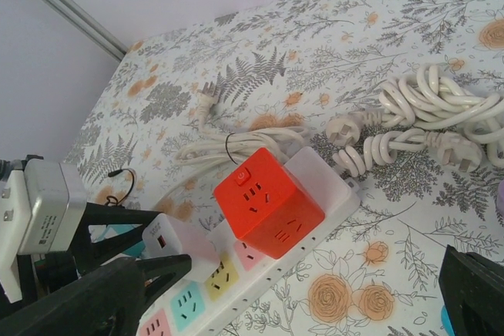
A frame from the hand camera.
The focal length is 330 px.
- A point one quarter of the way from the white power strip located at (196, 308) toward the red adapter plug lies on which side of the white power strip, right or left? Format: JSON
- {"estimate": "right"}
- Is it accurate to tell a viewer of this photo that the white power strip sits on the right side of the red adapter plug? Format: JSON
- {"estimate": "no"}
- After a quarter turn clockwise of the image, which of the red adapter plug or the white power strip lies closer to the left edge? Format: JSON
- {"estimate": "the white power strip"}
